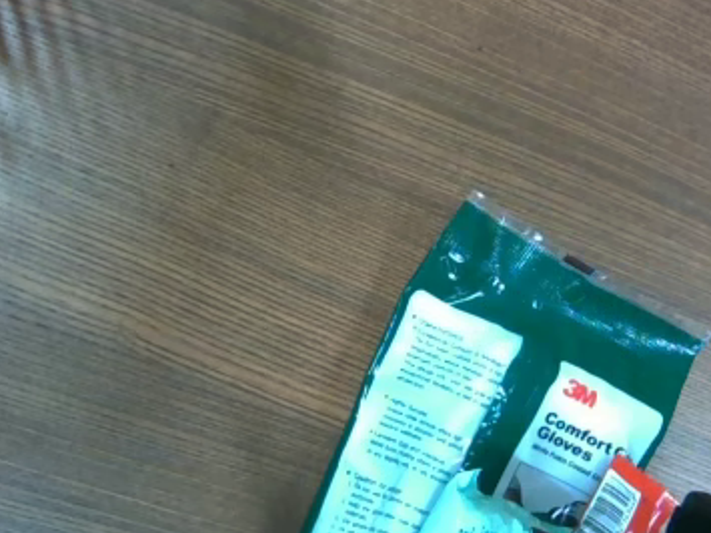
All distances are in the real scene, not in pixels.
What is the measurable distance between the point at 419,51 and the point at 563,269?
112 mm

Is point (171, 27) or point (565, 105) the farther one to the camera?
point (565, 105)

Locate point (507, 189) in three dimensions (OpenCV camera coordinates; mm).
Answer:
(67, -34, 291)

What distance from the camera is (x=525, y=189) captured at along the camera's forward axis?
293 millimetres

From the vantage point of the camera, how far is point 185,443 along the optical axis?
0.847 feet

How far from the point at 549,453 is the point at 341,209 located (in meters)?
0.136

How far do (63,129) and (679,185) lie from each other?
0.891ft

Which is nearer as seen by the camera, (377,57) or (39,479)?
(39,479)

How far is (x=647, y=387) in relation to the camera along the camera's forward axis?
0.290m

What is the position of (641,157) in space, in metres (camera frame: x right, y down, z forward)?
(0.131, -0.050, 0.305)

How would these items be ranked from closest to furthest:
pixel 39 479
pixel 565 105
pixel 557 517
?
pixel 39 479, pixel 557 517, pixel 565 105

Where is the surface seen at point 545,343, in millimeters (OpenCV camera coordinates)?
(80, 33, 275)

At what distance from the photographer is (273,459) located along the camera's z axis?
0.265 meters

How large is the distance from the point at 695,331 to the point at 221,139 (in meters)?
0.233

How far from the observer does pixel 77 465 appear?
0.818 feet

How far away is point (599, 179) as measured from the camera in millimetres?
300

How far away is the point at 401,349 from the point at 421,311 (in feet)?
0.057

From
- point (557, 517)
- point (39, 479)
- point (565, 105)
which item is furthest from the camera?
point (565, 105)

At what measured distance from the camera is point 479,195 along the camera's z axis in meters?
0.288

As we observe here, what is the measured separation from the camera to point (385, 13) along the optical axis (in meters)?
0.283

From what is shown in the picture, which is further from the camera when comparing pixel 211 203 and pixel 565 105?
pixel 565 105

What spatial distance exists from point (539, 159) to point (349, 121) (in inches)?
3.43

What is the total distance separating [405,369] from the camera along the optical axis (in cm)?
26.3
